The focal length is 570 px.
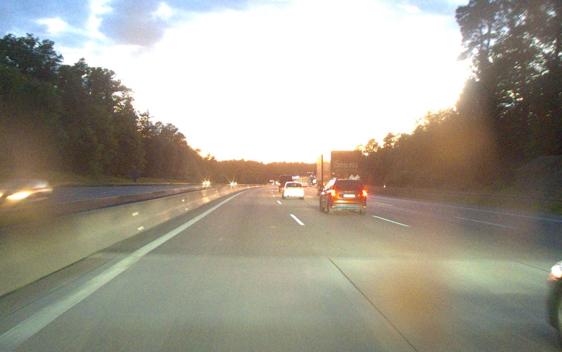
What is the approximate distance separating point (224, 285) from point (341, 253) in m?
4.55

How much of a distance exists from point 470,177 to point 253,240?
64.9 metres

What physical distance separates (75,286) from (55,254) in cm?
158

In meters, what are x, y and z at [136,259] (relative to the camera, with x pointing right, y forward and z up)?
(-2.82, 10.99, -1.55)

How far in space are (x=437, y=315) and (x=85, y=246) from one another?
7332 mm

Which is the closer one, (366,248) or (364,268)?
(364,268)

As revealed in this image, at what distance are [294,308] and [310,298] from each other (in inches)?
26.2

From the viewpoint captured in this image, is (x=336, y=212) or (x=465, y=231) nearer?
(x=465, y=231)

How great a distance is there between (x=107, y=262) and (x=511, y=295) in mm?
6941

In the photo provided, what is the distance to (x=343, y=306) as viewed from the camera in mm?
7191

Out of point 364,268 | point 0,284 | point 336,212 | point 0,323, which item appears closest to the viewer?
point 0,323

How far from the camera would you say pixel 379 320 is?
654cm

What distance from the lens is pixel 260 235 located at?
16.5m

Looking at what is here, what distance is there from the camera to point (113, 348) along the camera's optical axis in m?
5.28

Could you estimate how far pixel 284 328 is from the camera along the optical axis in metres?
6.06

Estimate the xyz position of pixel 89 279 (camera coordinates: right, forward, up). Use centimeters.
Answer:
(-299, 878, -153)

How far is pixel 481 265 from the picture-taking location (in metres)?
11.0

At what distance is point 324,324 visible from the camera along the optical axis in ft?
20.5

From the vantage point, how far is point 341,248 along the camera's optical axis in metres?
13.3

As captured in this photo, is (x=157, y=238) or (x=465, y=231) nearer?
(x=157, y=238)

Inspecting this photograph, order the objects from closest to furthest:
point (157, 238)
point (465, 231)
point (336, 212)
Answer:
point (157, 238) < point (465, 231) < point (336, 212)

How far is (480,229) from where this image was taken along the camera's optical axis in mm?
19925

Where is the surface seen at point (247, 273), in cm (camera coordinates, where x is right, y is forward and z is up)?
(-56, 956, -156)
